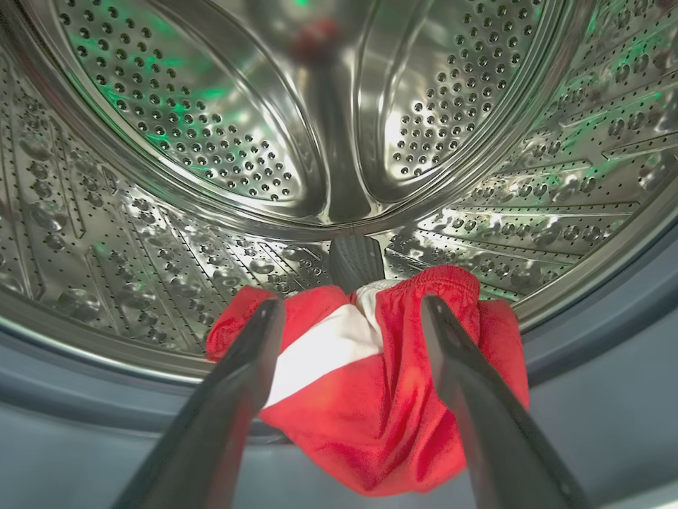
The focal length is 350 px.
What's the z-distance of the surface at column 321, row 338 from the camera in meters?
~0.178 m

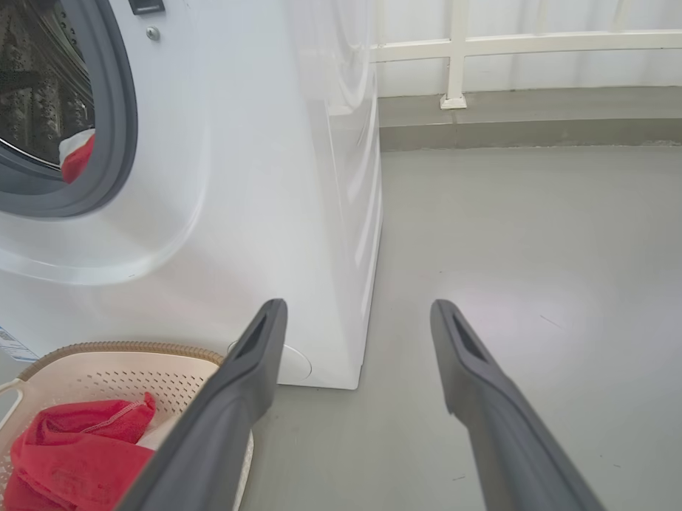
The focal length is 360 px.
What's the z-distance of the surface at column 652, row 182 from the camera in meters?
~0.700 m

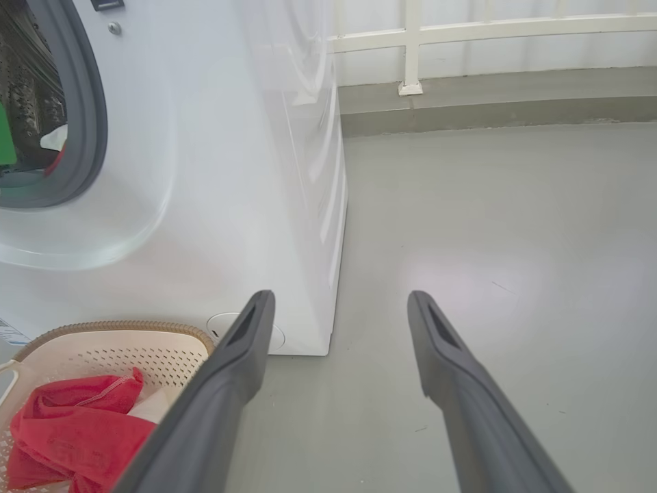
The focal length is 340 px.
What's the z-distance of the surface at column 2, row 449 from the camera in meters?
~0.359 m

